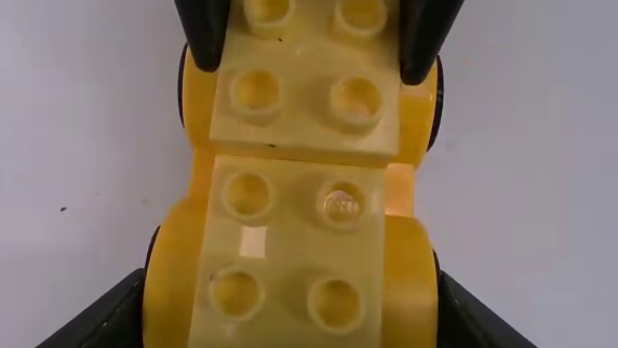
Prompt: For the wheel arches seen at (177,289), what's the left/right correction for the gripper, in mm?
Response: Left 19 mm.

